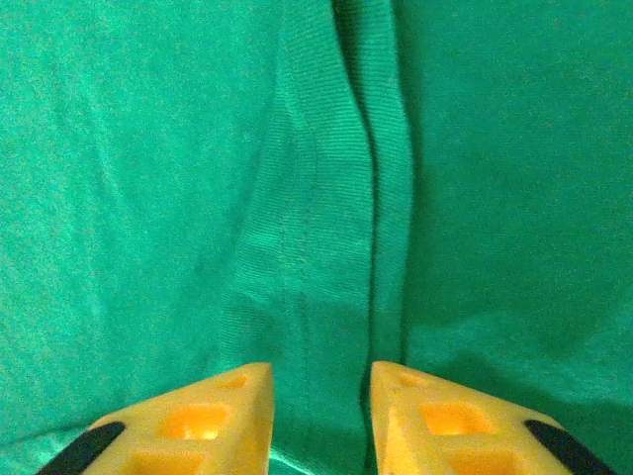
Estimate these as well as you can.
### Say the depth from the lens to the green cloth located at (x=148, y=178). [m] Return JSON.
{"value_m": 0.126}

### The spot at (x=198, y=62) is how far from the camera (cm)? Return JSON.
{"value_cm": 10.5}

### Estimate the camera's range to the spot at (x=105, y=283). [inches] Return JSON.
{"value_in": 6.0}

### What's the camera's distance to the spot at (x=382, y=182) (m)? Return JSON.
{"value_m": 0.088}

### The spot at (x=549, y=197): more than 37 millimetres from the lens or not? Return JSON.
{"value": true}

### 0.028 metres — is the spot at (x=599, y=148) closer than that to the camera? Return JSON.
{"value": false}

